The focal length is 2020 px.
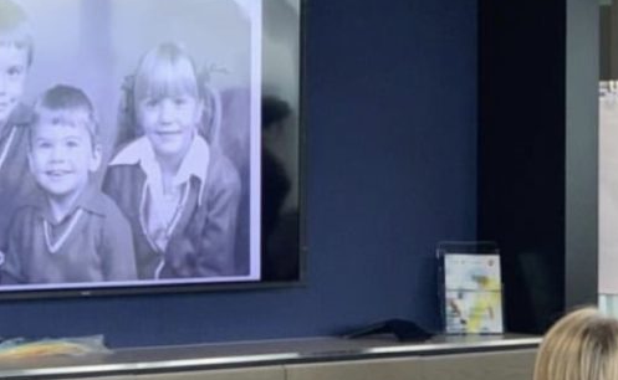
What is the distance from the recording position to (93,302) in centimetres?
746

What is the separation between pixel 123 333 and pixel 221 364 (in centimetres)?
55

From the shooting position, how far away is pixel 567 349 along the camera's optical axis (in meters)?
3.74

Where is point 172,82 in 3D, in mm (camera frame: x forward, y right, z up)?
(7479, -501, 395)

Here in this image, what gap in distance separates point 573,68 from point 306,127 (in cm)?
108

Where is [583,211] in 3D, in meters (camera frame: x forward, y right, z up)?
(7.96, 1.09, -0.09)

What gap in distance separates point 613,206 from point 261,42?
71.3 inches

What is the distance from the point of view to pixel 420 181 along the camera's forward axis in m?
8.25

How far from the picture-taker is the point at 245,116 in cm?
763

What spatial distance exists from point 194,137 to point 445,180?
1.27 metres

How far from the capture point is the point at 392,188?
8167mm

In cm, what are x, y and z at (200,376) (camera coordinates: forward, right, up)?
(708, -38, -65)

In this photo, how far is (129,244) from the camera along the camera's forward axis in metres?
7.41

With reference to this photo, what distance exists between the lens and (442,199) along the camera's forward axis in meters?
8.30

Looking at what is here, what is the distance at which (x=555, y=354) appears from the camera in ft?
12.3

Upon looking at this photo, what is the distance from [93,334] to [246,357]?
0.61 m

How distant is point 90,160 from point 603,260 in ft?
7.79

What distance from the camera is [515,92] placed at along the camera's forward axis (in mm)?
8203
